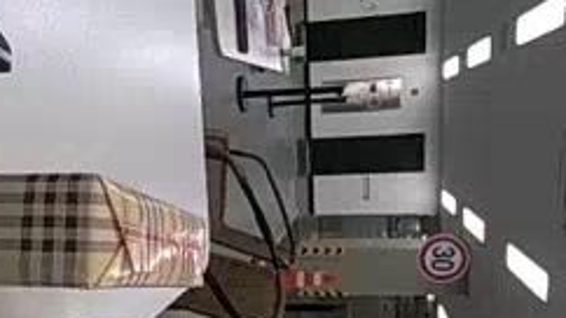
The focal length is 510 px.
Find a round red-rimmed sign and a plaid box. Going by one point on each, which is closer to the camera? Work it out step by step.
Round red-rimmed sign: at (443, 256), depth: about 464.9 cm
Plaid box: at (50, 230), depth: about 12.8 cm
Comparison: 12.8 < 464.9
Closer: plaid box
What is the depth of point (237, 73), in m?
4.704
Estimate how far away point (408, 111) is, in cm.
941.4
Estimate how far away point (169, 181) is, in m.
0.491
